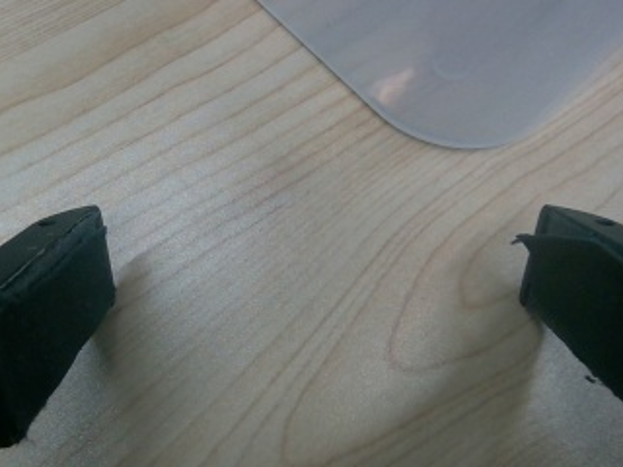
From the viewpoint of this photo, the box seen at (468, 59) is 5 inches away.
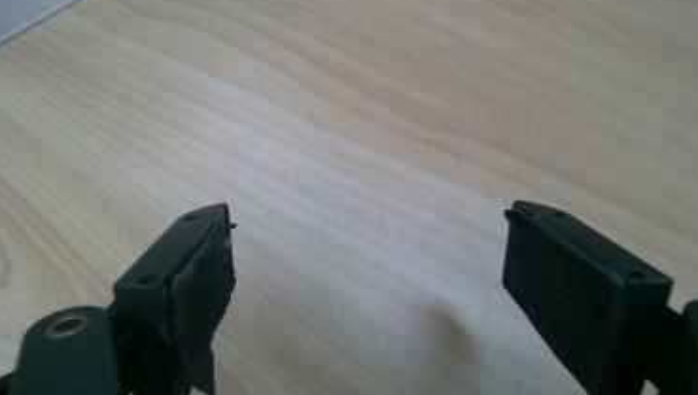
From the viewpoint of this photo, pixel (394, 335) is 5 inches away.
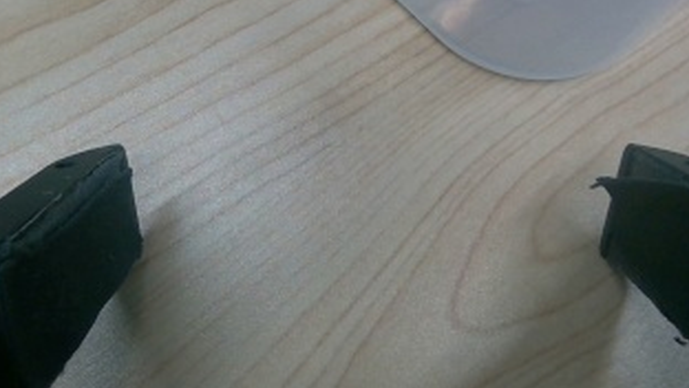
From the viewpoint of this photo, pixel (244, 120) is 4 inches away.
